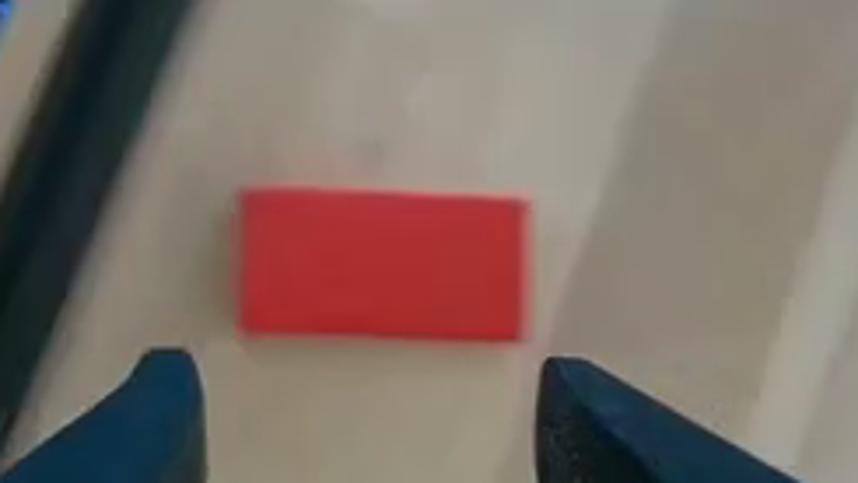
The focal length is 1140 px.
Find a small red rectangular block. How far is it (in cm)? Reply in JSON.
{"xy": [369, 264], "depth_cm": 23.4}
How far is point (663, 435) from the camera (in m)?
0.086
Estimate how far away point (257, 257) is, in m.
0.233
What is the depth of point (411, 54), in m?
0.253
